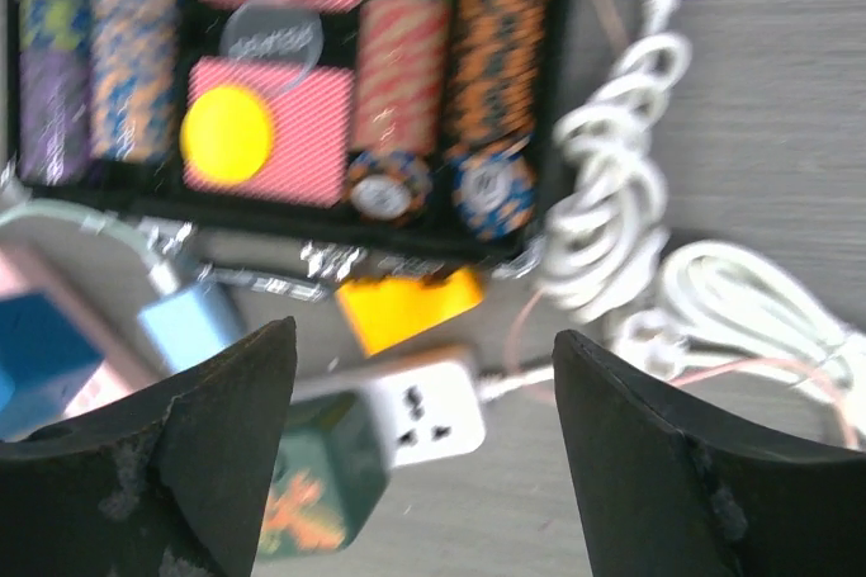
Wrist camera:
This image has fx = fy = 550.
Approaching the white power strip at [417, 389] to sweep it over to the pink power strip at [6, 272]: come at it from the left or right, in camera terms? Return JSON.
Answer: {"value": "right"}
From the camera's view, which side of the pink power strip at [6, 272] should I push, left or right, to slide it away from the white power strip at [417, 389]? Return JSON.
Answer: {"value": "right"}
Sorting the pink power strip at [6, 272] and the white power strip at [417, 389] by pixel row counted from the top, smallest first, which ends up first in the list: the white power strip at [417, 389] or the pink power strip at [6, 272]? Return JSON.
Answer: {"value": "the pink power strip"}
